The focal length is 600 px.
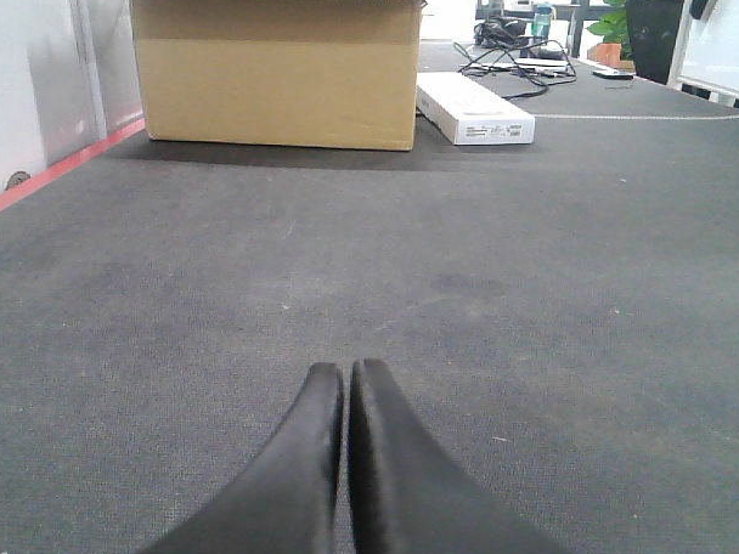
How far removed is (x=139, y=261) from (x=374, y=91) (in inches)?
20.48

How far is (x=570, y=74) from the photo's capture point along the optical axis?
189.2 centimetres

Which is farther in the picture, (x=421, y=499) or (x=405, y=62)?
(x=405, y=62)

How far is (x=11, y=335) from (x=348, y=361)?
256 mm

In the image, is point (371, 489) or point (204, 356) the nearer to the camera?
point (371, 489)

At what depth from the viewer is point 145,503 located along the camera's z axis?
1.030 feet

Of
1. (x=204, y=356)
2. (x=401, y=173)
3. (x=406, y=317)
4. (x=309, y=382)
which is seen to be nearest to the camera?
(x=309, y=382)

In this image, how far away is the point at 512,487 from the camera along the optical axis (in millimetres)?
333

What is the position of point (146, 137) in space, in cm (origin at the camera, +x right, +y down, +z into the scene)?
(-38.6, -24.1, 102.7)

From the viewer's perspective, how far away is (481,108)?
3.616ft

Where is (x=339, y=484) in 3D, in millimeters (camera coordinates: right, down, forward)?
(-5, 35, 104)

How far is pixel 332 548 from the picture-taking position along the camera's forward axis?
7.4 cm

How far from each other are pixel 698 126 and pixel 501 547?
4.443ft

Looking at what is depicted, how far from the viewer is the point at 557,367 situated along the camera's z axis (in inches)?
17.23

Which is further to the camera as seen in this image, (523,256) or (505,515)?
(523,256)

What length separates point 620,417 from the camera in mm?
389

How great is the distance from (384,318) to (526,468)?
0.18m

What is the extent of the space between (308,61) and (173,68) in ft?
0.71

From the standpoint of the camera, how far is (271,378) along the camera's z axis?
1.360 ft

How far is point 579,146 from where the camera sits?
1.04 m

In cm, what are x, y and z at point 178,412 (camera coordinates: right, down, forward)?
(-11.9, 8.5, 37.8)

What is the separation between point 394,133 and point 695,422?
693 mm

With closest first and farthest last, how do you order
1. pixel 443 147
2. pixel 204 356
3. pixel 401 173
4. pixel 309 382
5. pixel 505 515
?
pixel 505 515 → pixel 309 382 → pixel 204 356 → pixel 401 173 → pixel 443 147
